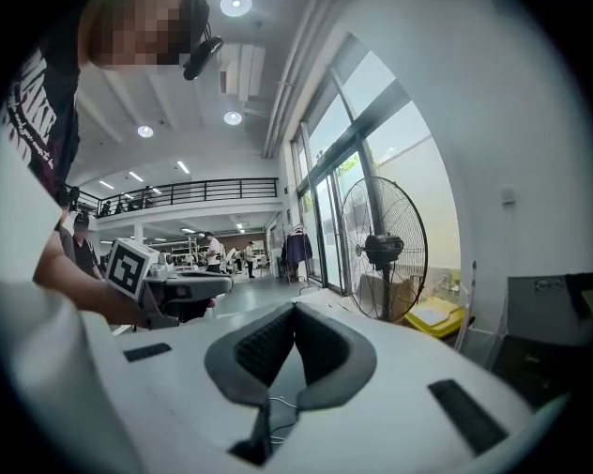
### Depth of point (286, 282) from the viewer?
3.897 m

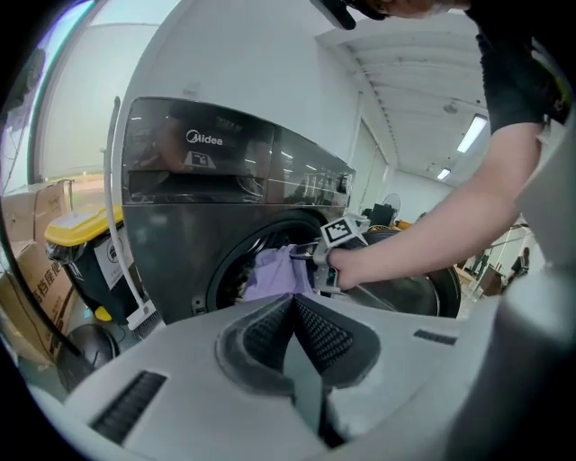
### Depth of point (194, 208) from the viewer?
0.153 m

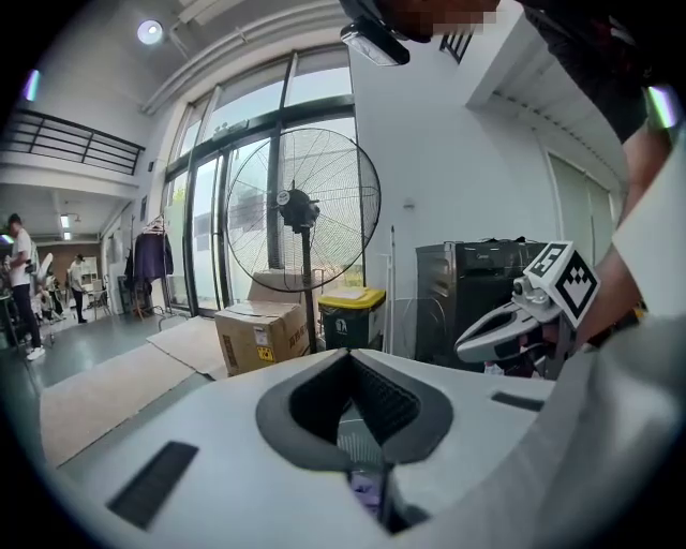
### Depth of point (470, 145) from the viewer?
1.031 m

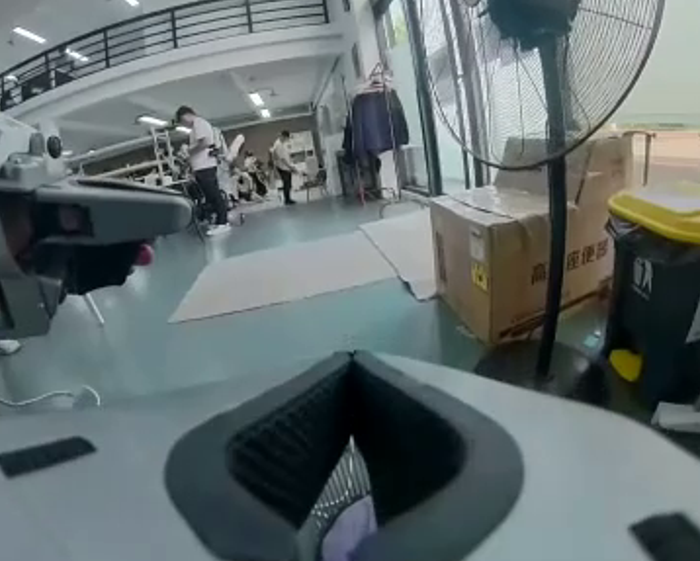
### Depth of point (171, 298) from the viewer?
1.843 m

